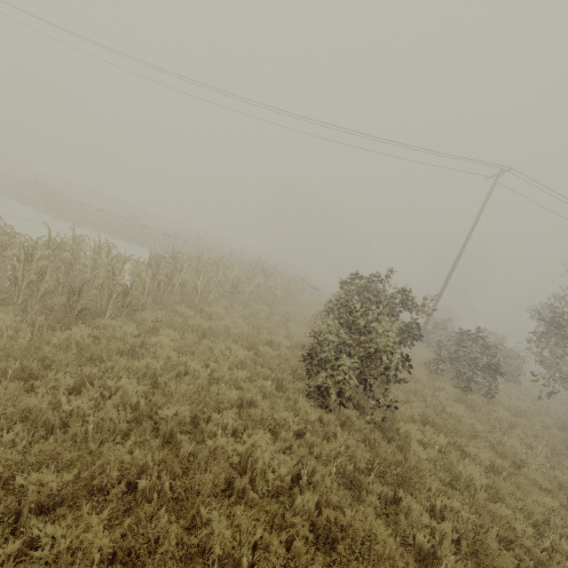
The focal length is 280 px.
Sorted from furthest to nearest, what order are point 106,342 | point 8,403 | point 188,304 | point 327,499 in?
point 188,304
point 106,342
point 327,499
point 8,403

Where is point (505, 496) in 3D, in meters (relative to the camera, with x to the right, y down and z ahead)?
(4.20, 4.03, 5.39)

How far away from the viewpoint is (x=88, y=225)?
21.2 meters

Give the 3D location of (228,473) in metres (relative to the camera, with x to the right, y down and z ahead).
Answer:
(-0.78, 2.67, 4.00)

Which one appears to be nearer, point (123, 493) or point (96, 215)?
point (123, 493)

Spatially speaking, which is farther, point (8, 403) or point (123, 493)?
point (8, 403)

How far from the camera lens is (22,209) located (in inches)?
802

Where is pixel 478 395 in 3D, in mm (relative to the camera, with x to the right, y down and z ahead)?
(8103, 4633, 11812)

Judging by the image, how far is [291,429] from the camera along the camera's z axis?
17.5 ft

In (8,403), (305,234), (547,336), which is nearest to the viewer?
(8,403)

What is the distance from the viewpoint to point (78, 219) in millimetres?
19062

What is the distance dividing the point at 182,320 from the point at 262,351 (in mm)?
2548

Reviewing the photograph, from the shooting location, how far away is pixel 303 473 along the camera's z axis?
179 inches

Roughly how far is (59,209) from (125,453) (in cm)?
2176

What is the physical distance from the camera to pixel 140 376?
17.2 ft

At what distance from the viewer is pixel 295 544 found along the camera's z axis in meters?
3.32

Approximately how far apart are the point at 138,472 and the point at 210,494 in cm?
96

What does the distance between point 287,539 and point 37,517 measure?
275 centimetres

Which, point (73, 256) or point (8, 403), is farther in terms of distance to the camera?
point (73, 256)

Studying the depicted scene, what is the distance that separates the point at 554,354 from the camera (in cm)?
1116
